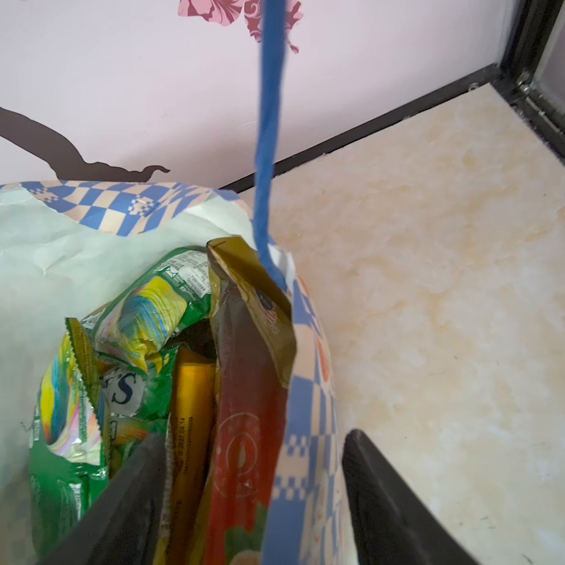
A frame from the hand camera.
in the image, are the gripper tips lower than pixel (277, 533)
no

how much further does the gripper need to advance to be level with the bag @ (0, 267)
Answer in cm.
15.0

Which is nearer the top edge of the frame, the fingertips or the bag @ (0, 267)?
the bag @ (0, 267)

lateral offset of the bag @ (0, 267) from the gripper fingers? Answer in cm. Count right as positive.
-19.3

